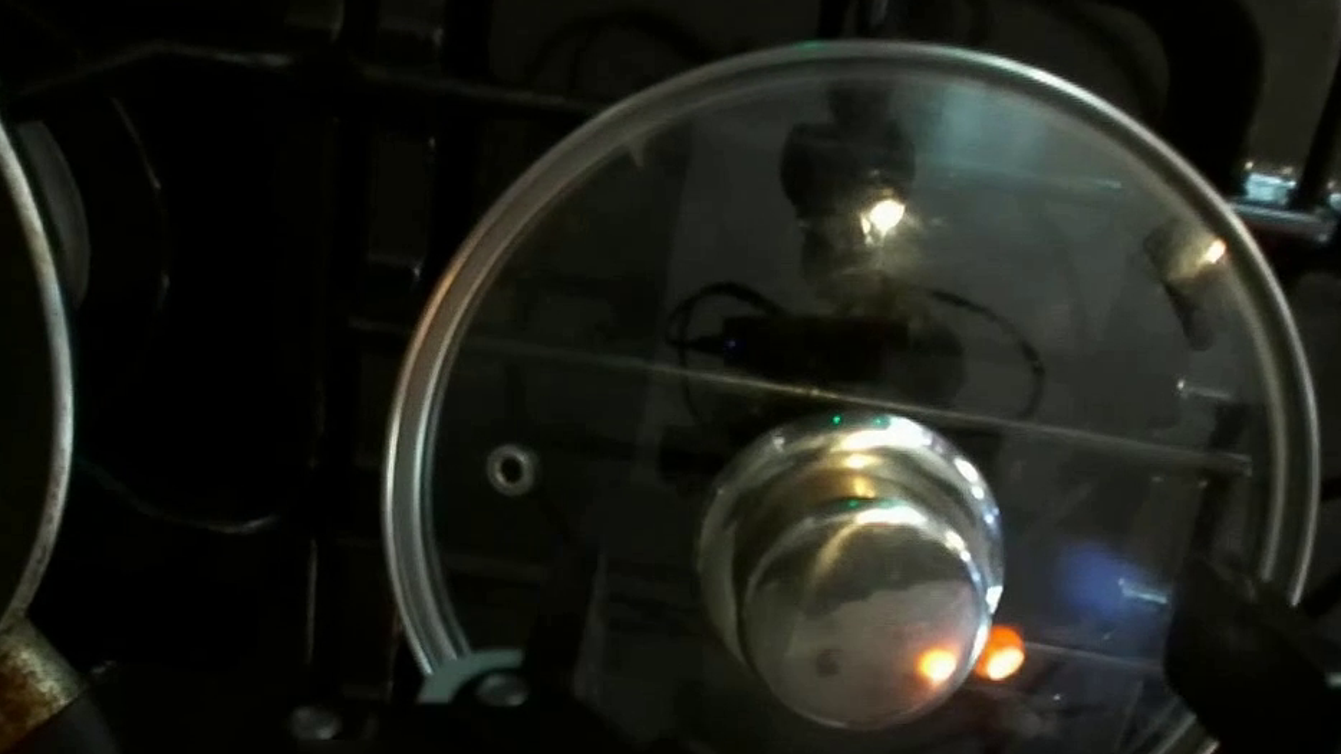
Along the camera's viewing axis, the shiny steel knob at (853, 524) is 176mm out.
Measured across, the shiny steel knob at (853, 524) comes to 55mm.
